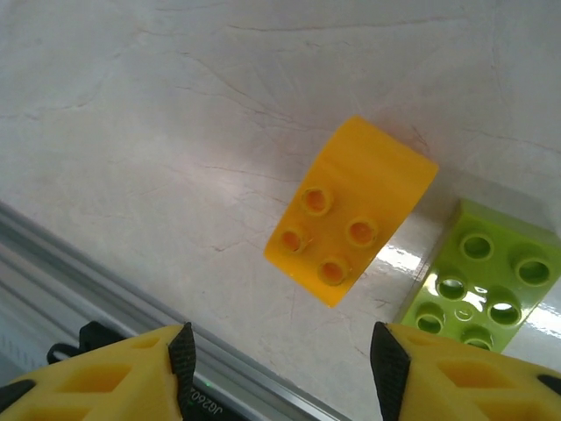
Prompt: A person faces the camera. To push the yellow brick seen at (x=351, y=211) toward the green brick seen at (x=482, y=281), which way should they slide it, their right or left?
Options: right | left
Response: left

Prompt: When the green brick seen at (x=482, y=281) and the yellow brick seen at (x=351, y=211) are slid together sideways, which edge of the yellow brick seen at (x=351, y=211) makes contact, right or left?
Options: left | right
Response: right

